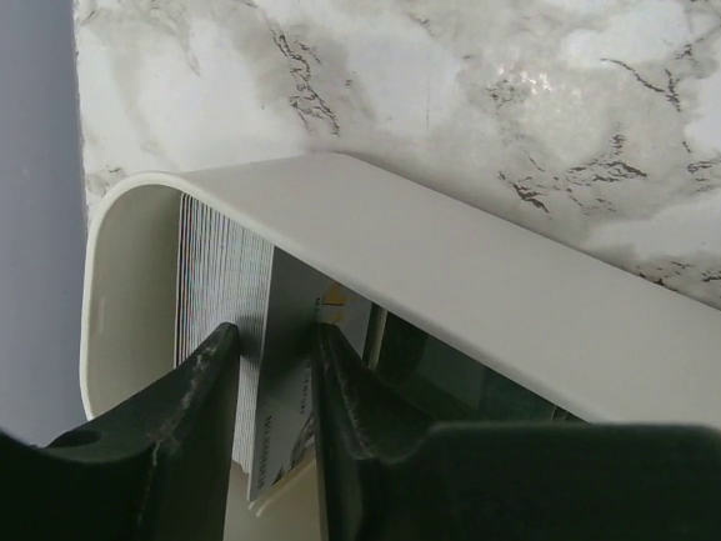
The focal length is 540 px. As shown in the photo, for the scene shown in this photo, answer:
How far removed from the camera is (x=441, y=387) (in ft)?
0.56

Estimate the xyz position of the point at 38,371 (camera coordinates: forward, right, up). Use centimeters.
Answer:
(31.2, -19.8, -6.2)

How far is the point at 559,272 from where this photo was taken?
0.442 feet

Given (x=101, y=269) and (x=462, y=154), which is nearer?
(x=101, y=269)

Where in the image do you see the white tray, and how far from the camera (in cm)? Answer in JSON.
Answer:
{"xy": [471, 249], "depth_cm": 13.2}

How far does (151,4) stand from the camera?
0.20 metres

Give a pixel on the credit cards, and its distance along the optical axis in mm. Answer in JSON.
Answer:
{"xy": [209, 260], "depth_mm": 142}

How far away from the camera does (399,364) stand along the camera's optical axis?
0.17 metres

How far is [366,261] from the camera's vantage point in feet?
0.36

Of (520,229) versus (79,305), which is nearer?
(520,229)

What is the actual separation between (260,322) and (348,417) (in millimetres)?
57

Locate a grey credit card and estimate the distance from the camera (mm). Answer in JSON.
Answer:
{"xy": [285, 372], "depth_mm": 143}

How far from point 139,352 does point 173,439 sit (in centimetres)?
9.6

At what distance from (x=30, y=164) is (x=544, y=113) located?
0.26 meters

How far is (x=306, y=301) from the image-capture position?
0.454 feet

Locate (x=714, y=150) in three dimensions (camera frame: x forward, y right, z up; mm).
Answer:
(136, 83, 28)

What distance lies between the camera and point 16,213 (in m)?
0.28

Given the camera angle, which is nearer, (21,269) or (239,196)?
(239,196)

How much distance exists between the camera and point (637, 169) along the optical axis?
0.14 m

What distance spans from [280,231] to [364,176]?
5.7cm
